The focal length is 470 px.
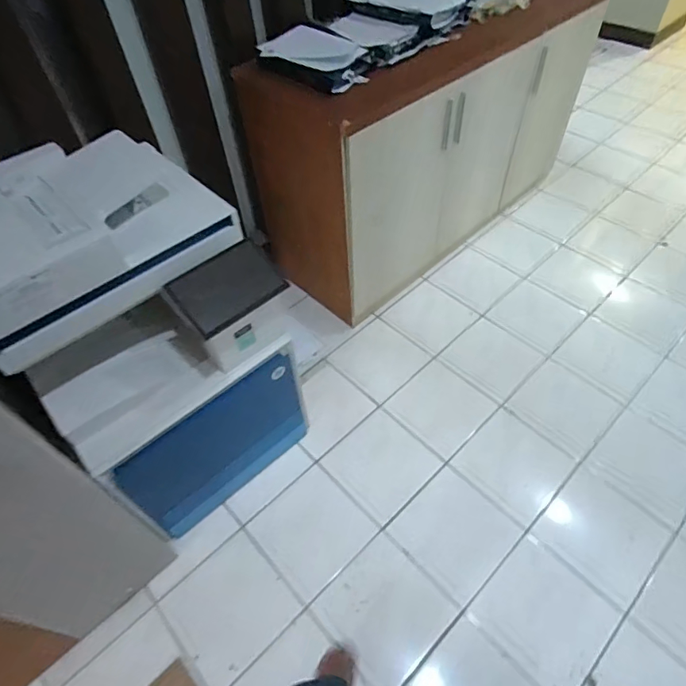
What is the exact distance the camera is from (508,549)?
137.8cm

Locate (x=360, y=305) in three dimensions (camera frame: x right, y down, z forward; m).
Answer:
(0.068, -0.150, 1.865)

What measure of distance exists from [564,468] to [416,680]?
76.8 centimetres

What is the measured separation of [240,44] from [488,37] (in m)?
0.865

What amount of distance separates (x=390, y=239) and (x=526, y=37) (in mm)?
871

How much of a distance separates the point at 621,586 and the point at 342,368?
111.8 cm

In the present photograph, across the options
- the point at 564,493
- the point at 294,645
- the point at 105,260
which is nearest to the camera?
the point at 105,260

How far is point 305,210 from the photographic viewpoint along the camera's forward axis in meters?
1.785

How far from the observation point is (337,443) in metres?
1.650

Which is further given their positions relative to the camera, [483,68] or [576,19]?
[576,19]

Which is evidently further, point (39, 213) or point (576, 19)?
point (576, 19)

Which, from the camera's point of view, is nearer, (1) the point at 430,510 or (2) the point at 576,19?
(1) the point at 430,510

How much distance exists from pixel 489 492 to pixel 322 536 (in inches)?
21.69

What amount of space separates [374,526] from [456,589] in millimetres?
290

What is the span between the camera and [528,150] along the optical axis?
7.122ft

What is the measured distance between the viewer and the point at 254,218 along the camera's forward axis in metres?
2.043

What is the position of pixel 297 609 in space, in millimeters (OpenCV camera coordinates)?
(-132, 768, 1351)

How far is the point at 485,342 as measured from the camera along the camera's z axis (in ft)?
6.323

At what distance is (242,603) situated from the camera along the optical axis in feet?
4.515

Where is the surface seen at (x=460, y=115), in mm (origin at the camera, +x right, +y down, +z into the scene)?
(409, -788, 1623)

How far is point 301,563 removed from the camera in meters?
1.427

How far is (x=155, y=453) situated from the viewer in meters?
1.183

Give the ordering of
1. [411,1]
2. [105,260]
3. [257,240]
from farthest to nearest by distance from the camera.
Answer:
[257,240] → [411,1] → [105,260]
